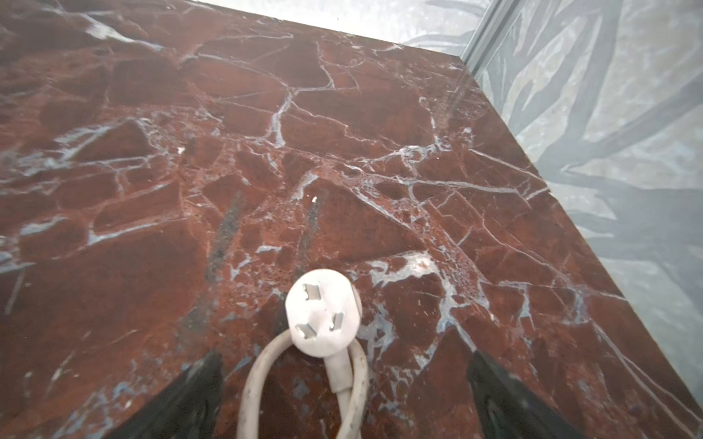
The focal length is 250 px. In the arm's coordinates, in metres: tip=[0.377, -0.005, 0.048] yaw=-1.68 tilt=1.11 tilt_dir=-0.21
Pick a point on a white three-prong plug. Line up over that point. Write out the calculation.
White three-prong plug: pixel (323, 314)
Going straight down, the gripper lands at: (328, 372)
Gap right in the image ~ -0.006 m
Gap up in the image ~ 0.019 m
Image right, in the arm's axes = (cos(yaw), sin(yaw)) = (cos(-1.68), sin(-1.68)) = (-0.109, -0.994)
Image up, in the arm's axes = (-sin(yaw), cos(yaw)) = (0.994, -0.109)
Move = gap right * image right + gap up * image up = -0.006 * (-0.109, -0.994) + 0.019 * (0.994, -0.109) = (0.020, 0.004) m
Target = tip + move = (0.377, -0.005) + (0.020, 0.004) = (0.397, -0.001) m
Length of the move = sqrt(0.020**2 + 0.004**2) = 0.02040 m
Lined up before moving (within 0.02 m)? 0.02040 >= 0.02, so no
